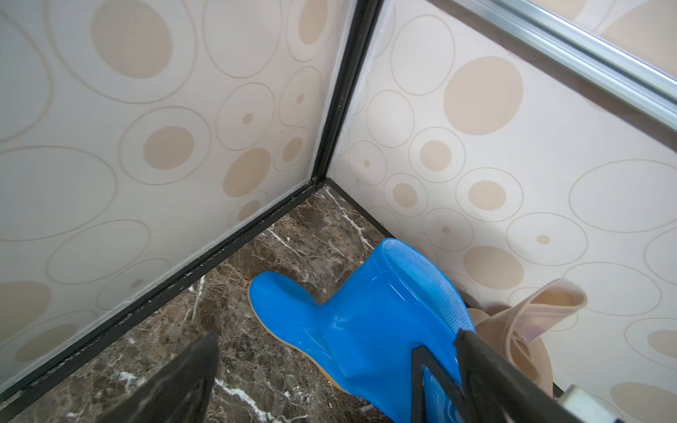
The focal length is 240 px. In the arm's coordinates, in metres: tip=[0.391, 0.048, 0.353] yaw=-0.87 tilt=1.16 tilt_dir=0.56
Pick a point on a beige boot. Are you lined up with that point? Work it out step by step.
Beige boot: pixel (542, 304)
Spot straight below the gripper: (266, 391)
Offset right in the image ≈ 0.266 m
Offset up in the image ≈ 0.065 m
Image right, in the arm's axes = (cos(yaw), sin(yaw)) = (cos(-0.87), sin(-0.87)) = (0.645, -0.764)
Image up, in the arm's axes = (-sin(yaw), cos(yaw)) = (0.764, 0.645)
Move = offset right × image right + offset up × image up = 0.266 × (0.645, -0.764) + 0.065 × (0.764, 0.645) = (0.221, -0.161) m
Goal = tip + move = (0.391, 0.048) + (0.221, -0.161) = (0.612, -0.113) m
Length of the move = √(0.221² + (-0.161)²) = 0.273 m
Lined up (within 0.02 m)? 0.273 ≥ 0.02, so no
